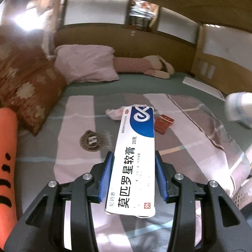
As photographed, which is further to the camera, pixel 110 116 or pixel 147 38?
pixel 147 38

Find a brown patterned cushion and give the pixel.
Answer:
(25, 87)

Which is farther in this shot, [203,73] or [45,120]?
[203,73]

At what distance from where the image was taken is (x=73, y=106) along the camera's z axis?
0.484 meters

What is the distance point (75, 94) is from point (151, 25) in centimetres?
140.1

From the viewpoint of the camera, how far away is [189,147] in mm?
363

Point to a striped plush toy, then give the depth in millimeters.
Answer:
[143, 65], 1002 millimeters

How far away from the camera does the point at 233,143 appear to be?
38.7cm

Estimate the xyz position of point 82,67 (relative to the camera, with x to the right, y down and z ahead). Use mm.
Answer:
(-301, -394, 702)

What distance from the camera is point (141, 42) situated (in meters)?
1.141

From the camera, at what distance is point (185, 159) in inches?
12.72

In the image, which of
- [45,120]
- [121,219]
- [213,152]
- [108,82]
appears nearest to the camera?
[121,219]

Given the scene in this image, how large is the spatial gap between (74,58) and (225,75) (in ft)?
5.356

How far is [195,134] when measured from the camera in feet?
1.386

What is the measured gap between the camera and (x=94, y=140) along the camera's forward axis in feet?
1.157

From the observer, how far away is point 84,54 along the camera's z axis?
2.461ft

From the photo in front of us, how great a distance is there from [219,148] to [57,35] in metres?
1.594

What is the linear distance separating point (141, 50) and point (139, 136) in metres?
1.420

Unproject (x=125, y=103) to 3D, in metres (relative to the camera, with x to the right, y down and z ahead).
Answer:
(-0.002, -0.108, 0.556)

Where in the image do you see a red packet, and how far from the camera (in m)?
[164,123], 0.418 m

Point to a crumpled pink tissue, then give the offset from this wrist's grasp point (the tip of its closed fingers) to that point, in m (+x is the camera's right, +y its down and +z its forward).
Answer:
[115, 113], offset (-0.045, -0.077, 0.284)

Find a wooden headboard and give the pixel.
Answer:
(137, 42)
